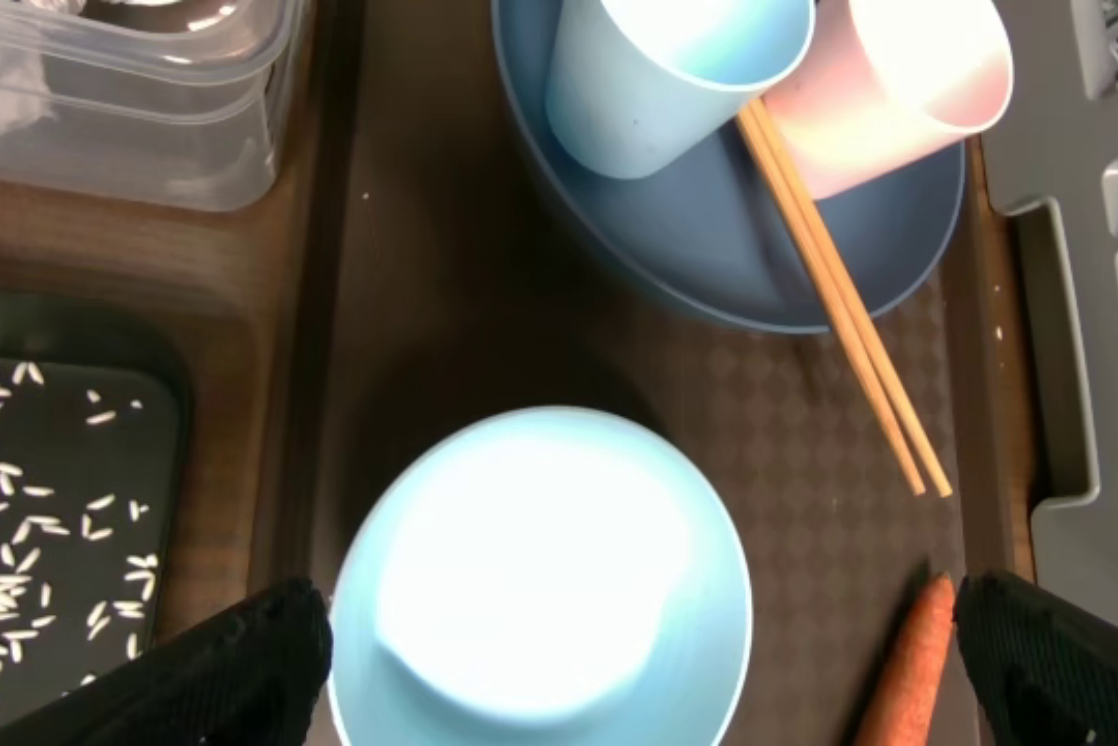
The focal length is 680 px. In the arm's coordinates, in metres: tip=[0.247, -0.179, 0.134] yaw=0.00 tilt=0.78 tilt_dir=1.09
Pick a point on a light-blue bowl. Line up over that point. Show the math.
Light-blue bowl: pixel (543, 610)
Spot straight below the gripper: (458, 560)
Gap right in the picture ≈ 0.028 m
Gap up in the picture ≈ -0.016 m
Picture right, in the arm's axes = (cos(yaw), sin(yaw)) = (cos(0.00), sin(0.00)) = (1.000, 0.000)
Picture up, in the arm's axes = (-sin(yaw), cos(yaw)) = (0.000, 1.000)
Move = gap right × picture right + gap up × picture up = 0.028 × (1.000, 0.000) + (-0.016) × (0.000, 1.000) = (0.028, -0.016) m
Target = tip + move = (0.247, -0.179) + (0.028, -0.016) = (0.275, -0.195) m
Length of the move = √(0.028² + (-0.016)²) = 0.032 m
Already lined up (within 0.02 m)? 0.032 ≥ 0.02, so no
